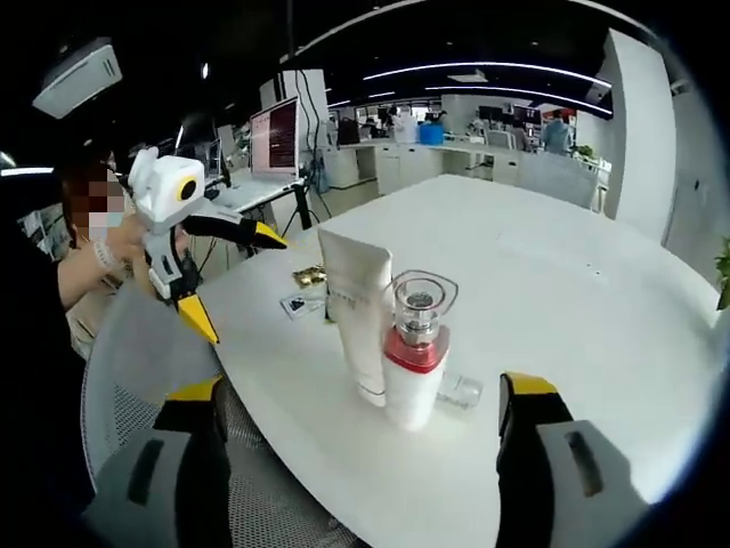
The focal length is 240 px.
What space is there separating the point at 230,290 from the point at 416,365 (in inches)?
17.17

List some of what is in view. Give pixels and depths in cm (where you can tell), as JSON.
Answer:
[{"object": "small clear vial", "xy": [460, 392]}, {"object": "white pump bottle", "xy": [415, 363], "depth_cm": 13.6}, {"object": "tall white squeeze tube", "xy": [357, 308], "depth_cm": 15.9}]

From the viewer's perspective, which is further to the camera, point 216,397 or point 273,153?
point 273,153

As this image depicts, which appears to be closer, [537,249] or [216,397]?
[216,397]

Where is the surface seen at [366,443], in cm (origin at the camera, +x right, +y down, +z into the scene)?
(0.4, 16.8, 19.5)

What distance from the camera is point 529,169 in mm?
967

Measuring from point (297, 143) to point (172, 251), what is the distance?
1.547 ft

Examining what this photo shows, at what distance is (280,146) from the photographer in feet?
1.926

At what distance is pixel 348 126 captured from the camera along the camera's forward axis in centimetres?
309.1

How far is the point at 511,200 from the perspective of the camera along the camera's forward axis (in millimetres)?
718

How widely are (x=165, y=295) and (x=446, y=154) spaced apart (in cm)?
316.5

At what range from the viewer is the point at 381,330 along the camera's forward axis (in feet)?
0.514

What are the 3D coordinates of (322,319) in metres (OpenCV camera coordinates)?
(-0.061, 0.069, 0.353)

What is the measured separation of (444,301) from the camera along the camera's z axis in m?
0.121

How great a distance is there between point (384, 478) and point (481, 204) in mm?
757

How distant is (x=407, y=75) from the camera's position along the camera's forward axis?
3895 mm

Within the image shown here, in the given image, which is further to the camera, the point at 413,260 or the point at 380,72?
the point at 380,72

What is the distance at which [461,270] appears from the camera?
1.357 feet
